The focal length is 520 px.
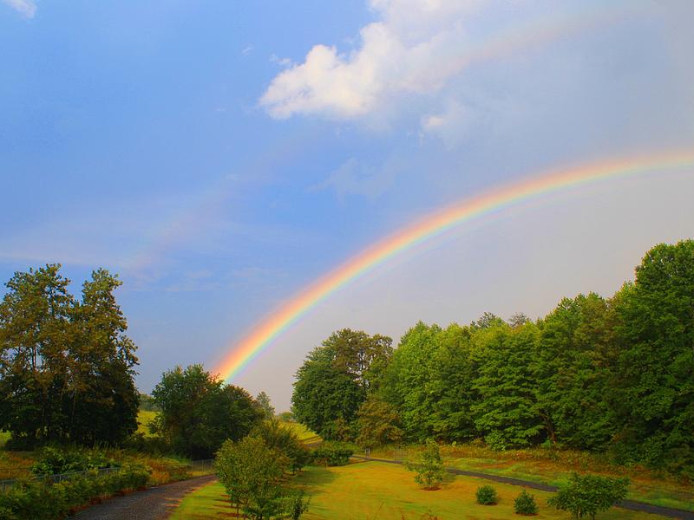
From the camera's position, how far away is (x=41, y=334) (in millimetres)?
49720

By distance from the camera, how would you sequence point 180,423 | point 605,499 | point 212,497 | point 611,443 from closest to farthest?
point 605,499
point 212,497
point 611,443
point 180,423

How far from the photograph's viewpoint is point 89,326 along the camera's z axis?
53.2 metres

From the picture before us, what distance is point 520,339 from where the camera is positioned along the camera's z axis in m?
63.8

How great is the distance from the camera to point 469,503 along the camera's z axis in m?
36.4

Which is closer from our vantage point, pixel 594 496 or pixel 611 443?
pixel 594 496

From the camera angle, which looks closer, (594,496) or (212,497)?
(594,496)

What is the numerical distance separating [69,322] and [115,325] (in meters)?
5.04

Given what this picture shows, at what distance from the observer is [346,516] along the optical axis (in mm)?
29125

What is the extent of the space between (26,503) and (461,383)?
2516 inches

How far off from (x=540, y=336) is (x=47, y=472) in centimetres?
5172

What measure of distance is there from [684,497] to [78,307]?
55580 mm

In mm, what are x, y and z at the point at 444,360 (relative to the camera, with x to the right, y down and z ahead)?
(14696, 15087, 77937)

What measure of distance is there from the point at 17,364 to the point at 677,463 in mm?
56898

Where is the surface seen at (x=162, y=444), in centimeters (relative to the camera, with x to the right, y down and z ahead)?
(-2383, 2384, 6694)

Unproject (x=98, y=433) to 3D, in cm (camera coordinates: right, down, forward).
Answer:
(-2664, 1865, 5550)

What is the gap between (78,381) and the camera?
2029 inches

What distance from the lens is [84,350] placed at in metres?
51.2

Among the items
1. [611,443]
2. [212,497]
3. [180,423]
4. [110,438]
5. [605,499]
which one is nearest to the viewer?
[605,499]

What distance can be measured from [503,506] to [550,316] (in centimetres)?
3285

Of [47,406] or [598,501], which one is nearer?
[598,501]

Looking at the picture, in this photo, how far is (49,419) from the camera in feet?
168

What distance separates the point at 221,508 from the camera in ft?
91.9
